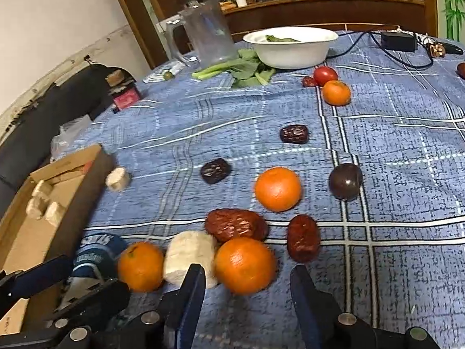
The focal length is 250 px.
- the white bowl or the dark round fruit @ <345, 181> farther away: The white bowl.
- the orange @ <244, 263> width (real): 35 millimeters.
- Euclidean the orange @ <244, 263>–the white bowl @ <309, 52>: 320 millimeters.
